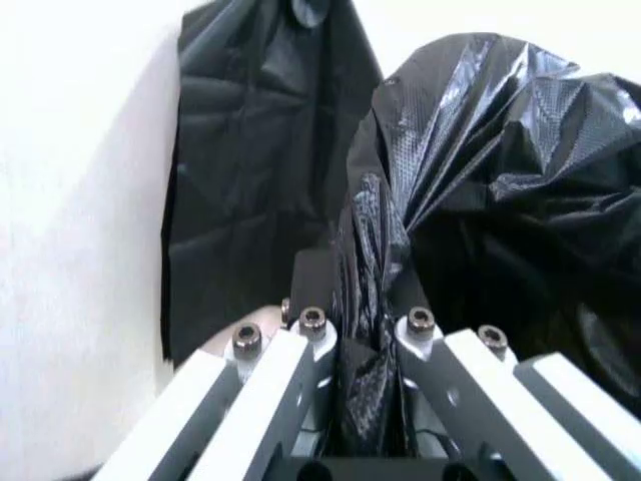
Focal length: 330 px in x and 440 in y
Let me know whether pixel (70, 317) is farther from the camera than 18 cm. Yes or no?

yes

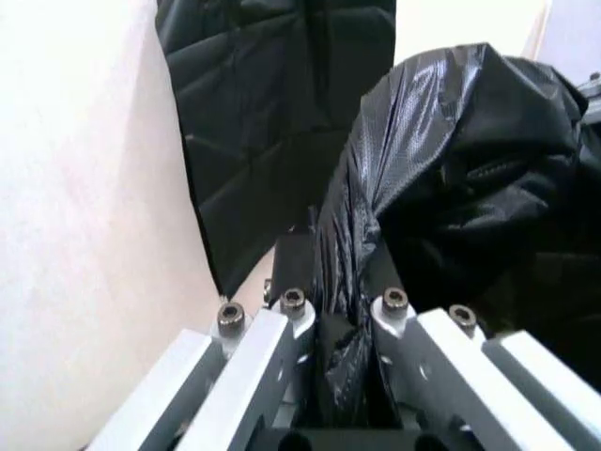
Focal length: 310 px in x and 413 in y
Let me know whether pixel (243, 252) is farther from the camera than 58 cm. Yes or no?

no

